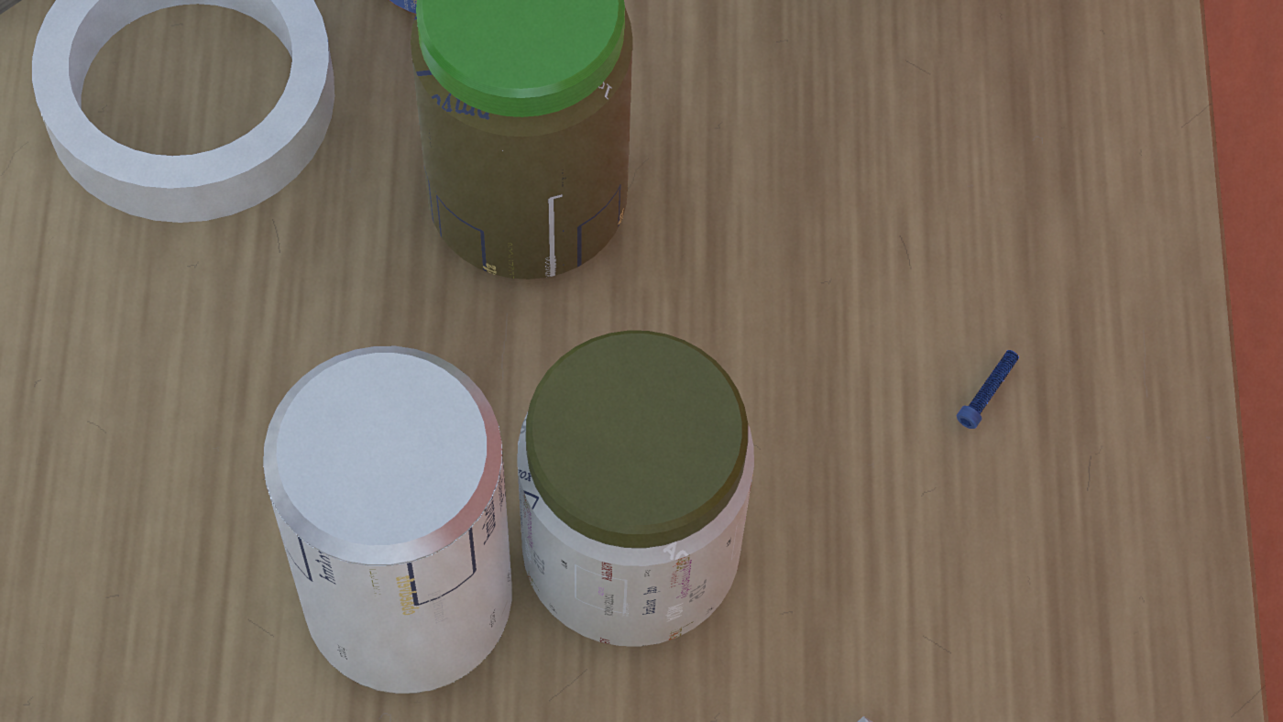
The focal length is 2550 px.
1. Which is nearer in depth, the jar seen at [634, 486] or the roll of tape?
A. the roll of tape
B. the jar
B
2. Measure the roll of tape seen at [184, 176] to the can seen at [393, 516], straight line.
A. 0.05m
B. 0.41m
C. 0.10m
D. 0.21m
D
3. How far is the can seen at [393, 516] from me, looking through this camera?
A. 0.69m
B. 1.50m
A
